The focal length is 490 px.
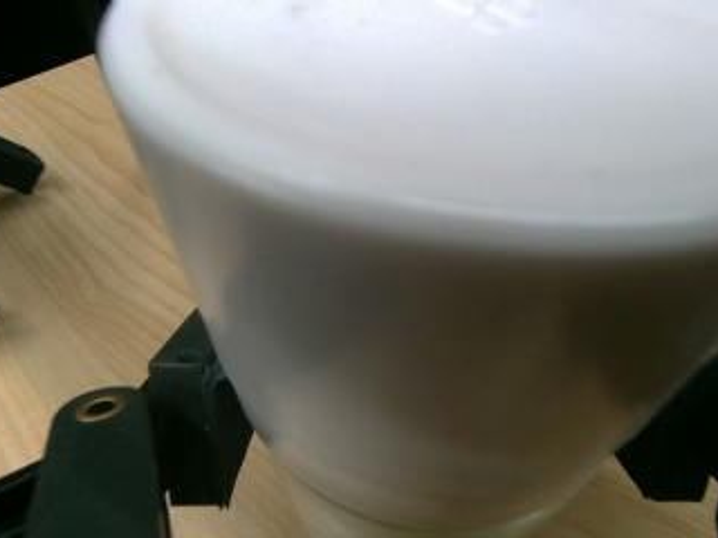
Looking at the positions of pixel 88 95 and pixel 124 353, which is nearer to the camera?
pixel 124 353

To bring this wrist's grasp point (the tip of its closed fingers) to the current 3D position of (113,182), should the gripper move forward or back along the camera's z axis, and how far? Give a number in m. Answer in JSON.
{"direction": "forward", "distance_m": 0.164}

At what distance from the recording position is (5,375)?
7.79 inches

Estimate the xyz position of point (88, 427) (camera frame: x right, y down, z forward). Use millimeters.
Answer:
(-35, 20, 63)

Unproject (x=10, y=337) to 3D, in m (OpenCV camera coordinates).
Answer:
(-0.148, 0.029, 0.210)

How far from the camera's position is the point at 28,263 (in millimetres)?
237

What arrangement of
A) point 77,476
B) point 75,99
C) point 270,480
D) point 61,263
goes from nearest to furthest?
point 77,476 < point 270,480 < point 61,263 < point 75,99

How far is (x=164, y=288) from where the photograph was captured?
226 millimetres

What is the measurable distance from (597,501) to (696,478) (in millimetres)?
103

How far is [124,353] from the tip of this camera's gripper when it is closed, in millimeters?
145

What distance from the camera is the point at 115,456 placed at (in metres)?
0.058

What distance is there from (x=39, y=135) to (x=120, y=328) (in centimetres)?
17.2

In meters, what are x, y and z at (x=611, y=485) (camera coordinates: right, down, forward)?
(0.087, 0.075, 0.165)

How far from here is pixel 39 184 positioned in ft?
0.902

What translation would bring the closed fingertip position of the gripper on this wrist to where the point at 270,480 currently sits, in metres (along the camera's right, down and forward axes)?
(-0.043, 0.067, 0.058)

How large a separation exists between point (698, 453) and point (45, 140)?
352 millimetres

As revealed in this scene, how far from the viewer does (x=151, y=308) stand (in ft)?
0.719

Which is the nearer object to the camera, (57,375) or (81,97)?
(57,375)

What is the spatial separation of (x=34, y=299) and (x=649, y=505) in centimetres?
26.1

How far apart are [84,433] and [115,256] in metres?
0.198

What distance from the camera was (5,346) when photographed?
20.7cm

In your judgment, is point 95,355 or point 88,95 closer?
point 95,355

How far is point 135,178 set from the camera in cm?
27.8

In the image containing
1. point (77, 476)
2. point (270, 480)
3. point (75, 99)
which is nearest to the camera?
point (77, 476)

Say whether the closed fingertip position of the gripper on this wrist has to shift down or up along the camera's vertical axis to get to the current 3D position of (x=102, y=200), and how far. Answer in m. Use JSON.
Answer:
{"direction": "up", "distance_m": 0.044}

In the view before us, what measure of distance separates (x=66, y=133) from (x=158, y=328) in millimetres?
174

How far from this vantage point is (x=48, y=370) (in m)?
0.199
